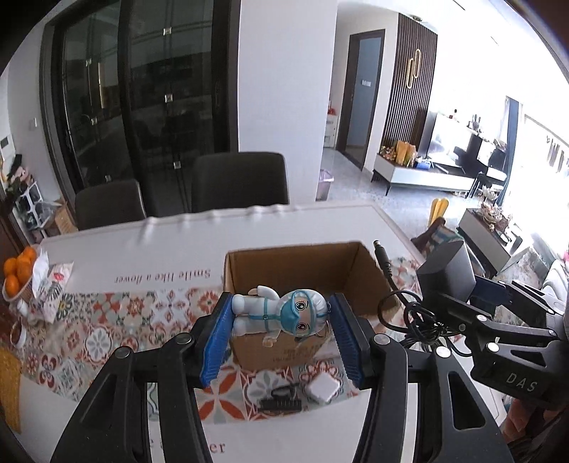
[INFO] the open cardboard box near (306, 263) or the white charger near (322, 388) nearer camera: The white charger
